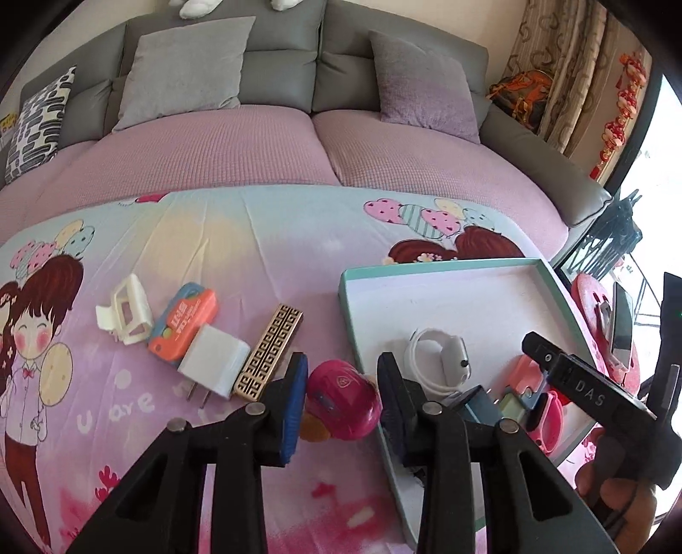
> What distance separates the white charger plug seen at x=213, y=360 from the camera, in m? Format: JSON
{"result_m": 0.160}
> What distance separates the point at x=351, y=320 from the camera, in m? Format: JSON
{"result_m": 0.192}
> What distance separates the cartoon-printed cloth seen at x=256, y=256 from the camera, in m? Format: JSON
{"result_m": 0.245}
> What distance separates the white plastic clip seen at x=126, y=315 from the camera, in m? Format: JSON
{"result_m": 0.172}
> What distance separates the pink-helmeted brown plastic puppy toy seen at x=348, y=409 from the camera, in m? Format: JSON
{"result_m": 0.108}
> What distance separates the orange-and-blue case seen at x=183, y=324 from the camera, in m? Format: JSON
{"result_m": 0.173}
